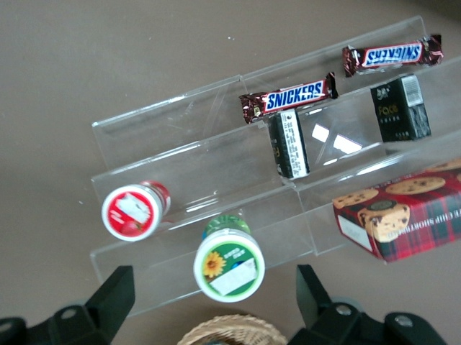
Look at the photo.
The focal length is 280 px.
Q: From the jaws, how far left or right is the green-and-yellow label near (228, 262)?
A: Centering the tool tip on the green-and-yellow label near (228, 262) calls for a sideways translation of 5 mm to the right.
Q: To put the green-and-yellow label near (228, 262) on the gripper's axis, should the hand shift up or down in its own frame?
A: For pointing at the green-and-yellow label near (228, 262), the required vertical shift in the end effector's frame is down.
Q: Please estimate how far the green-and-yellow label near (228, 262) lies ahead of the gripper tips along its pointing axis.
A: The forward offset of the green-and-yellow label near (228, 262) from the gripper's fingertips along the gripper's pointing direction is 55 mm.
